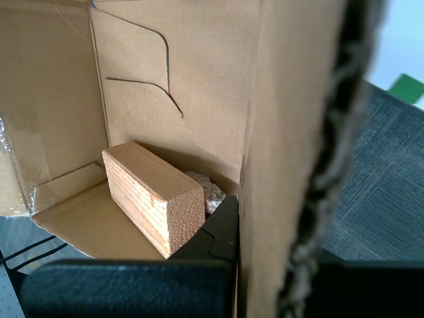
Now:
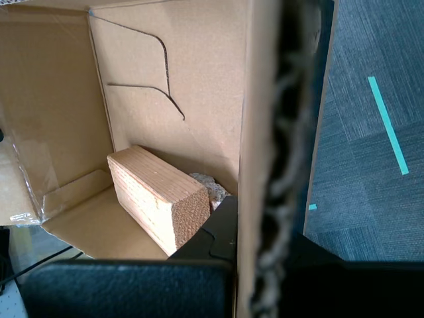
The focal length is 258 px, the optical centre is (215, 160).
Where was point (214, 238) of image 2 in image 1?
on the gripper
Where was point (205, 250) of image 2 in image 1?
on the gripper
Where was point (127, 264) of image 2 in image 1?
on the gripper
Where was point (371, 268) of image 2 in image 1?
on the gripper
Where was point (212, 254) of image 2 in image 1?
on the gripper
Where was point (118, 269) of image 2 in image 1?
on the gripper
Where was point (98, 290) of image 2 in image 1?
on the gripper
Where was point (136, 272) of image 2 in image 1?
on the gripper
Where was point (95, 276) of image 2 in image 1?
on the gripper
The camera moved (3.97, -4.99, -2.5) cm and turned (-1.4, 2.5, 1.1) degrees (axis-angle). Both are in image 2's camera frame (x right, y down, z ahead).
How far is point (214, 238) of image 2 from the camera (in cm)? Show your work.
Match in image 1: it moves with the camera, so can't triangulate
Estimated depth ≈ 6.7 cm
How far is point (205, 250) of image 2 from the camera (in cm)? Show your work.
Match in image 1: it moves with the camera, so can't triangulate
Estimated depth ≈ 6.0 cm
